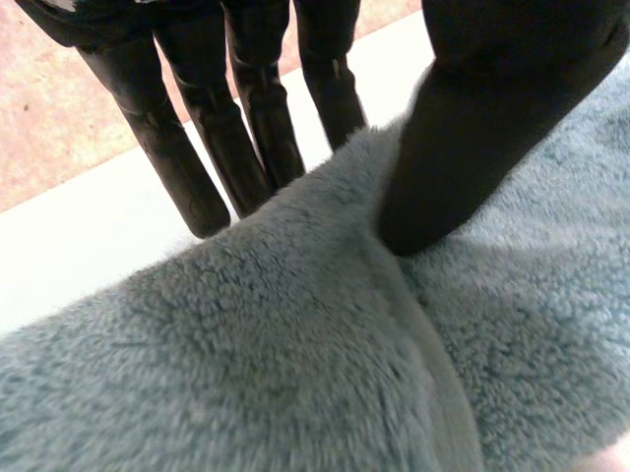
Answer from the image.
From this vantage point, how far off is the spot at (22, 197) (cm)? Number only.
Answer: 51.1
Straight-line distance, the spot at (68, 123) to the spot at (53, 148) (cm)? Number only.
Answer: 4.0
How far back from the lens is the spot at (49, 150) (cm)? Number only.
Answer: 50.8
Can you tell how far the spot at (53, 148) is from the camera (cm)? Number only.
Answer: 50.9
Report the depth value at the spot at (86, 108). Report lengths in cm. Number only.
Answer: 51.1
What's the distance from my viewpoint to the spot at (42, 76) (cm)? Number only.
Answer: 47.9
I need the actual distance from the spot at (22, 197) to the spot at (42, 76), not the on-screen one. Report lengths in cm. Number only.
Answer: 16.0
What's the depth to the spot at (68, 123) (cm)? Number only.
Answer: 50.7
